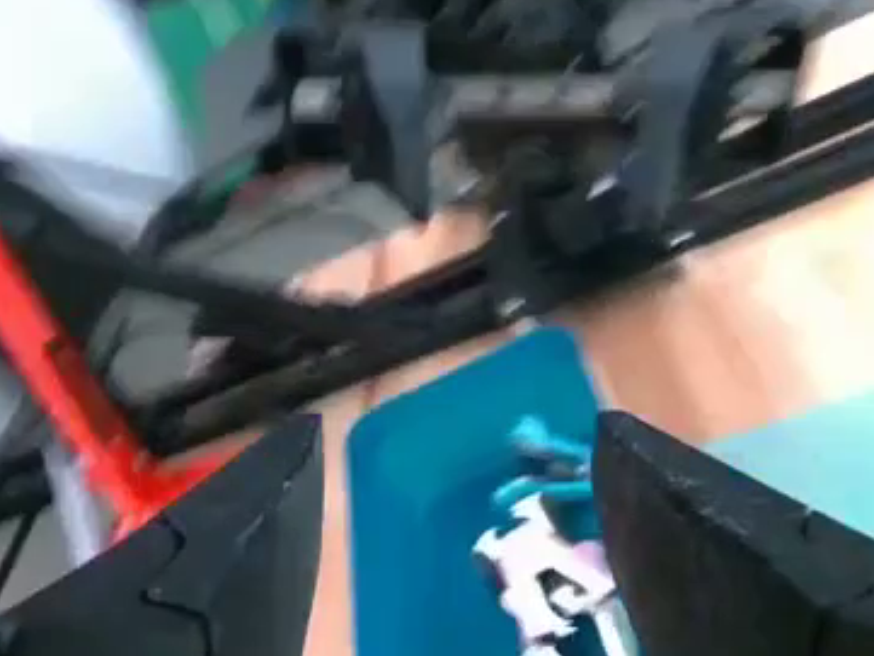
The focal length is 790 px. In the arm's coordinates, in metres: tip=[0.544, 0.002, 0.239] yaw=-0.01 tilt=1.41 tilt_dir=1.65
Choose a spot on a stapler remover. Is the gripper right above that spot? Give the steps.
Stapler remover: at (550, 562)
Spot straight below the gripper: below the image
Error right in the image: about -0.043 m
Error up in the image: about 0.149 m
Image right, in the arm's axes = (cos(yaw), sin(yaw)) = (cos(-0.01), sin(-0.01)) = (1.000, -0.010)
Image up, in the arm's axes = (-sin(yaw), cos(yaw)) = (0.010, 1.000)
Move = error right * image right + error up * image up = -0.043 * (1.000, -0.010) + 0.149 * (0.010, 1.000) = (-0.042, 0.149) m
New position = tip + move = (0.544, 0.002) + (-0.042, 0.149) = (0.502, 0.151) m
Length of the move = sqrt((-0.042)^2 + 0.149^2) = 0.155 m
Lined up (within 0.02 m)? 0.155 >= 0.02, so no
